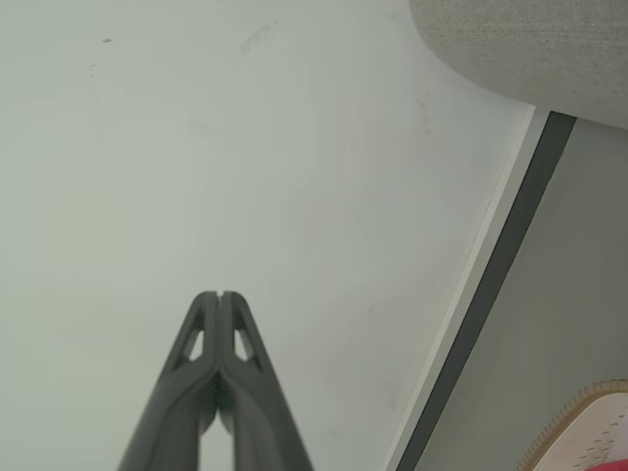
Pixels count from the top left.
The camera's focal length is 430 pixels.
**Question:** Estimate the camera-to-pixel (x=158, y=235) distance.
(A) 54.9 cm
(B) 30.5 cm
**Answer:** A

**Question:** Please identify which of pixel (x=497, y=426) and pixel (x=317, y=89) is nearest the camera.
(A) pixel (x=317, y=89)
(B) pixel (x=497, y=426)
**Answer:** A

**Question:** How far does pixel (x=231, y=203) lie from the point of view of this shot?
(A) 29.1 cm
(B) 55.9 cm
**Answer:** B

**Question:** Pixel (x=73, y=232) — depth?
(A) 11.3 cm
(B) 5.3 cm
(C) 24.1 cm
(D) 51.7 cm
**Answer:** D

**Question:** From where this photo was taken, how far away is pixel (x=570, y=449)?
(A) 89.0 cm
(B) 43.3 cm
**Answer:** B

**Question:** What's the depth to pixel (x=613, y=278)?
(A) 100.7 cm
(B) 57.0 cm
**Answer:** B

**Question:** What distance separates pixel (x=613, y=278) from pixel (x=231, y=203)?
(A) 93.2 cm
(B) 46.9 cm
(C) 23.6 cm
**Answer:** B

